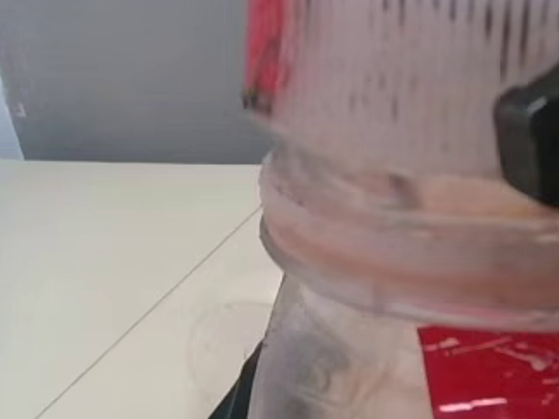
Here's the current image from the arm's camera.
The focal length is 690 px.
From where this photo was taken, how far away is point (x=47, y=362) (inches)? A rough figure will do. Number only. 15
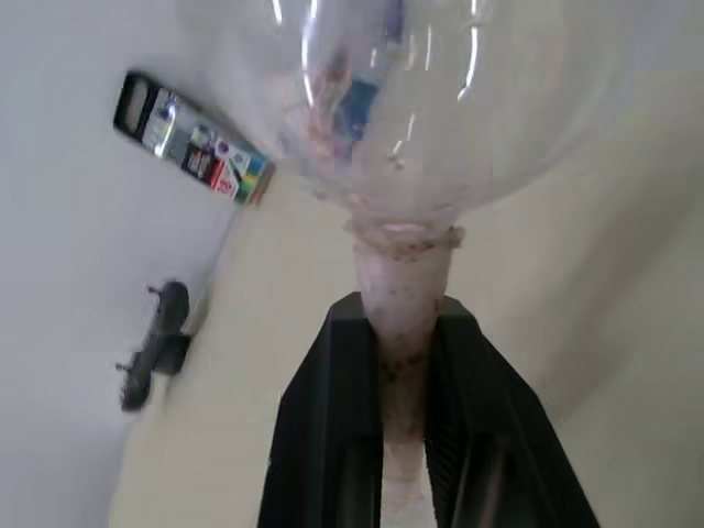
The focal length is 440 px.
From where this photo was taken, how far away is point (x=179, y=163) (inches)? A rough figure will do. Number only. 20
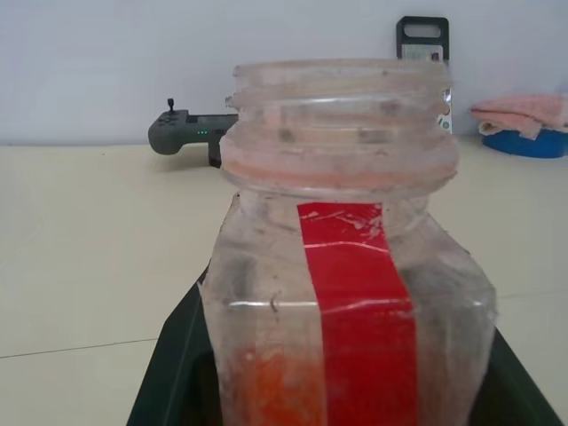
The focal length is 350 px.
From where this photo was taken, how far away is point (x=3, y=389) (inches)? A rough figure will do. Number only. 7
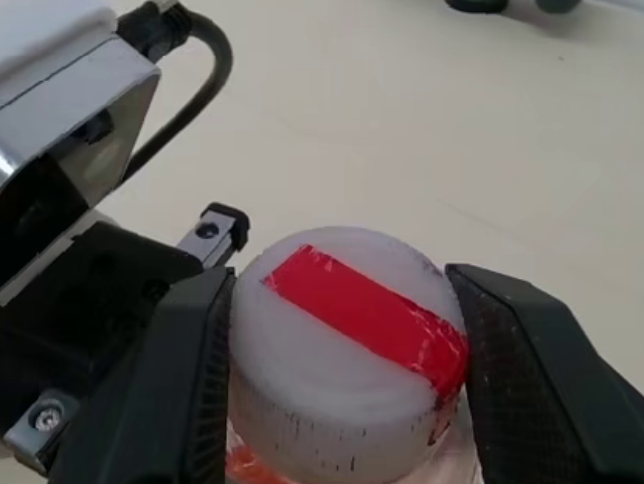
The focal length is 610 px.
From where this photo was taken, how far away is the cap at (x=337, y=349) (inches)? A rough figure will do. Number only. 4
